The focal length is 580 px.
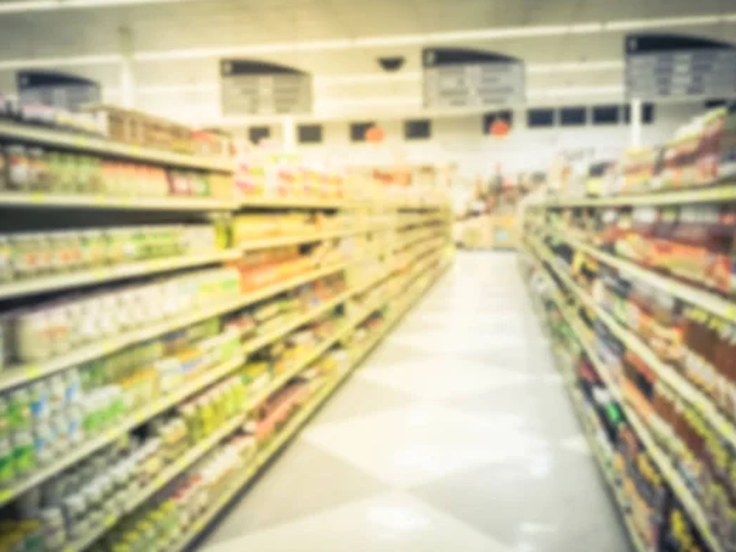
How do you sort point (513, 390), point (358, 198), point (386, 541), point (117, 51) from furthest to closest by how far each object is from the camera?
point (117, 51)
point (358, 198)
point (513, 390)
point (386, 541)

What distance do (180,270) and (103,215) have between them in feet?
1.69

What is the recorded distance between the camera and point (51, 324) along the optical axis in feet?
7.21

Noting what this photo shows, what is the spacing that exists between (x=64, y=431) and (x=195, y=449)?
0.91 m

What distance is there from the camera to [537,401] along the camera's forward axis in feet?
16.3

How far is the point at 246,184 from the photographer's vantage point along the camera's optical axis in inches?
149

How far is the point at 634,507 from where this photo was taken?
2780mm

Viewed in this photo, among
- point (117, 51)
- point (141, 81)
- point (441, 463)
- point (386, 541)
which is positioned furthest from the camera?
point (141, 81)

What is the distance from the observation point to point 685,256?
2.37m

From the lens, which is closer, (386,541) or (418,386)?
(386,541)

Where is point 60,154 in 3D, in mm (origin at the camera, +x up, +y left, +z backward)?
(468, 1187, -2264)

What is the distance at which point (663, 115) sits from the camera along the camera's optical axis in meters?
15.8

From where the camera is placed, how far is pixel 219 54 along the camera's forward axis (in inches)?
350

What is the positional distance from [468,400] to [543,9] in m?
4.84

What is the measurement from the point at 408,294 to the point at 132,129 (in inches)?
282

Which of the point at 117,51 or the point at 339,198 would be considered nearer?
the point at 339,198

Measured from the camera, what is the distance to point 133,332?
8.70ft

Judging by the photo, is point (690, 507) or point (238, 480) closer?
point (690, 507)

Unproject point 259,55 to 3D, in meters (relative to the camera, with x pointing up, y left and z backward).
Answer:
(3.31, 1.63, -8.83)

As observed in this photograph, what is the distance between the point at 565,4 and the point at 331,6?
8.96 ft

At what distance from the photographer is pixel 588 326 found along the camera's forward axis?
15.5 ft

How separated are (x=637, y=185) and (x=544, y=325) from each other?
4.82m

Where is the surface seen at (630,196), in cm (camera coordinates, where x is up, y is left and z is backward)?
(43, -142, -316)
